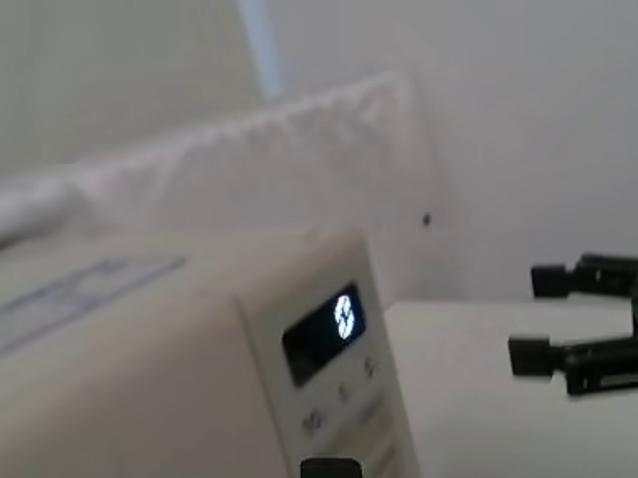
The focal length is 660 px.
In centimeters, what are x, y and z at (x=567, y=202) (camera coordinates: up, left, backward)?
(4.6, -31.3, -84.1)

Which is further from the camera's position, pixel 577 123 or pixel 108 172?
pixel 577 123

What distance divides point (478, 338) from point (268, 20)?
1.795ft

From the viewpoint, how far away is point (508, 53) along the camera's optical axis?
0.81 m

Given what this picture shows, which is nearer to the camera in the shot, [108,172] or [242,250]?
[242,250]

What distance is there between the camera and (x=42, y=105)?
643 mm

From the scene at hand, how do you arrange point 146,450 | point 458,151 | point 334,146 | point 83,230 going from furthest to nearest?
point 458,151 → point 334,146 → point 83,230 → point 146,450

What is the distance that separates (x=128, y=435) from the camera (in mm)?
188

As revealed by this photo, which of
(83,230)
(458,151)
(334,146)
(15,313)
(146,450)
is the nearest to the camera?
(146,450)

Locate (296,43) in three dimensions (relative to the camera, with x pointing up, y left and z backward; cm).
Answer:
(28.0, 3.3, -94.3)

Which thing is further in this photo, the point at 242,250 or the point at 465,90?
the point at 465,90

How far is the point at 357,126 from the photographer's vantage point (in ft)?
2.67

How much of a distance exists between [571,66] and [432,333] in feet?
1.17

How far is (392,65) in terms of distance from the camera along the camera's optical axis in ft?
2.92

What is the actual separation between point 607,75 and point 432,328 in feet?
1.17

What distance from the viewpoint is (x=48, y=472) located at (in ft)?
0.55

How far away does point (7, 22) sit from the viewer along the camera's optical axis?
2.025ft

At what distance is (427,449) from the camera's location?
0.54 meters

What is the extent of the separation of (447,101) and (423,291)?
25.6 cm

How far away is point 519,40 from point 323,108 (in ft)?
0.84

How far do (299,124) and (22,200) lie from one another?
0.34 m

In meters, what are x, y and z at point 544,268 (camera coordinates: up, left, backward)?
(-0.016, -0.122, -0.359)

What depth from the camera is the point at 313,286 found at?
256mm
